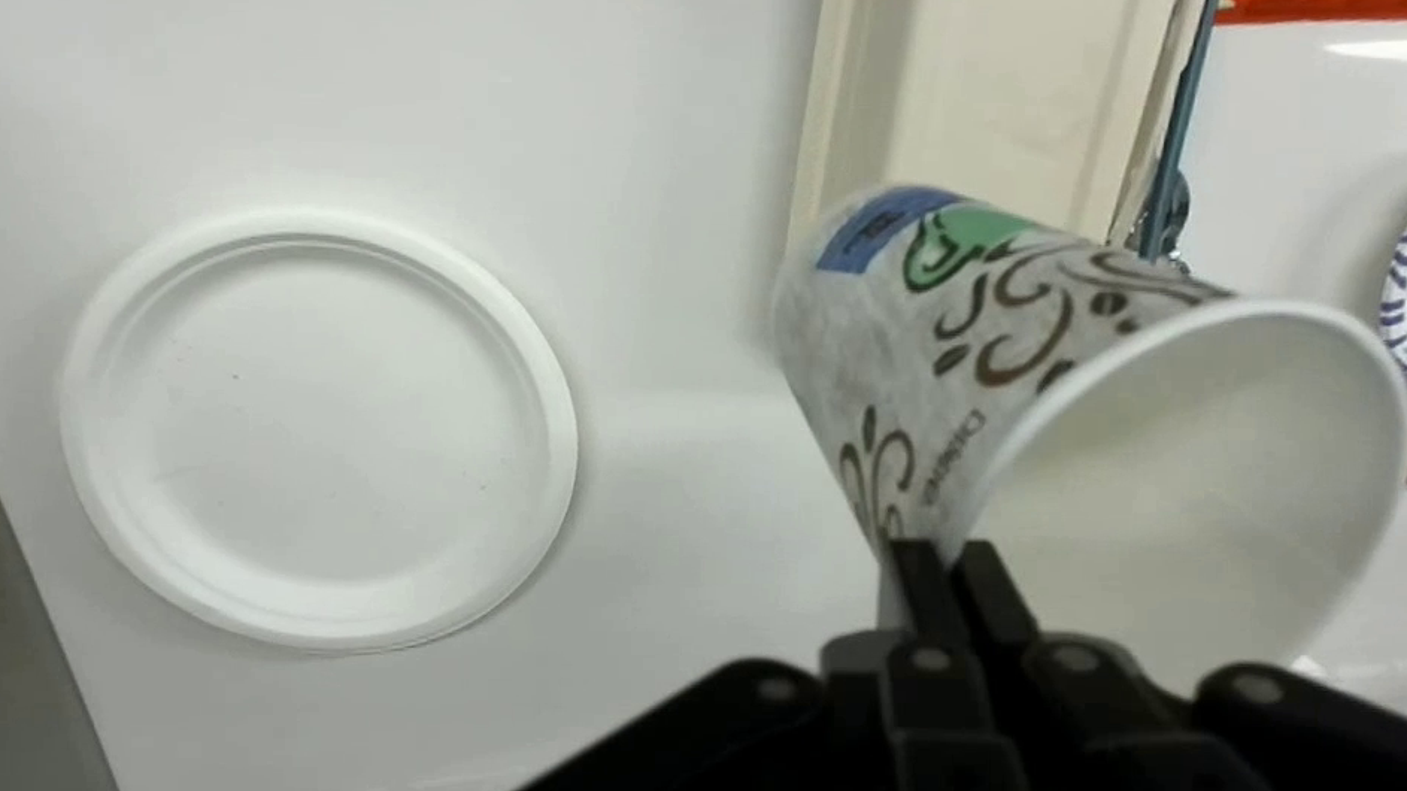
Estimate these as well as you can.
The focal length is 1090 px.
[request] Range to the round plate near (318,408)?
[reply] 515 millimetres.
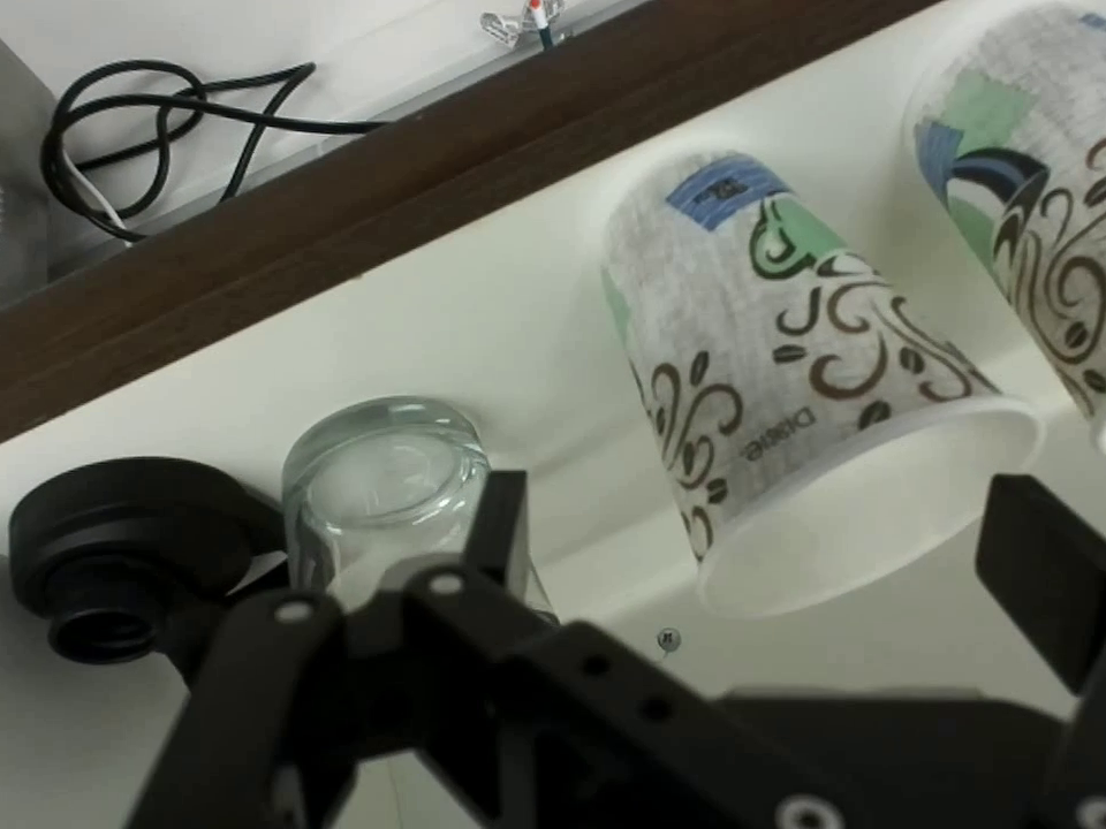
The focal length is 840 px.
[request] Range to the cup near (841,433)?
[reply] 172 millimetres.
